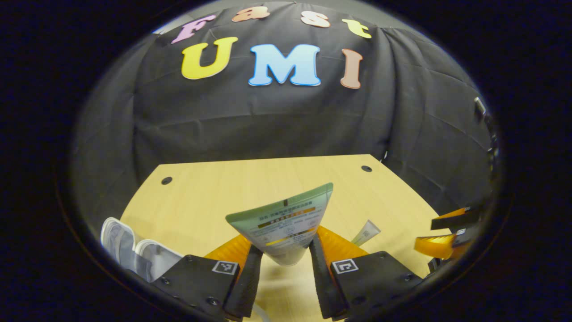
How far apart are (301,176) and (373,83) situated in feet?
2.80

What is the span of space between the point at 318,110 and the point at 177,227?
2.907 ft

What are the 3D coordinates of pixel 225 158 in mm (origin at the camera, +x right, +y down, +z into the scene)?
(-366, -30, 804)

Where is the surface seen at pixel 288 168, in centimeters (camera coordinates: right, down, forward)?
(1.0, 2.8, 58.6)

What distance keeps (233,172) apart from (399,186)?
0.73 metres

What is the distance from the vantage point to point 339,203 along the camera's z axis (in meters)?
0.40

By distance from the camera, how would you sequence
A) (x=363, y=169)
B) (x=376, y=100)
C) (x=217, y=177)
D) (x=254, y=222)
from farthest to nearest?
(x=376, y=100) > (x=363, y=169) > (x=217, y=177) > (x=254, y=222)

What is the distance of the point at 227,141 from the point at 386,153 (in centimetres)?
112.8

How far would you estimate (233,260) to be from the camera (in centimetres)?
7.2

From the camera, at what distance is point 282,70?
62.5 cm

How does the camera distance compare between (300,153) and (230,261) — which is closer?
(230,261)

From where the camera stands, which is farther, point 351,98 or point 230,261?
point 351,98

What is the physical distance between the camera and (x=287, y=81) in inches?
25.90

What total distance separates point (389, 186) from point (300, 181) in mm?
395

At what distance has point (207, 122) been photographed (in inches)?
27.25

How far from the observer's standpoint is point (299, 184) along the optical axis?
486 millimetres

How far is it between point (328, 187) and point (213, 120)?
2.650 feet

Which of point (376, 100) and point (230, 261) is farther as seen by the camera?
point (376, 100)

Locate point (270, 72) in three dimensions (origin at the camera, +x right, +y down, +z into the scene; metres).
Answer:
(-0.085, -0.554, 0.622)

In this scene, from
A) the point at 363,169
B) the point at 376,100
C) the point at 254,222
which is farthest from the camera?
the point at 376,100

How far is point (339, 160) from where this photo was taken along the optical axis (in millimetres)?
676

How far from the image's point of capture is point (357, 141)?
88.1cm

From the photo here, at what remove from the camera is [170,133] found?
664 millimetres
